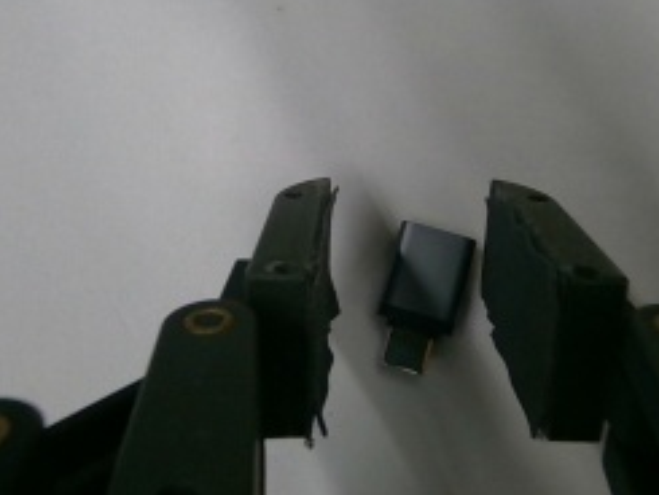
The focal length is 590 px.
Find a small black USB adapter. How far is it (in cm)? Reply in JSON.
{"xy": [426, 286], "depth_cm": 10.7}
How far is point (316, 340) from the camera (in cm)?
7.3
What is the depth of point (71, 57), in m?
0.134
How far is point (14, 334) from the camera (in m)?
0.118
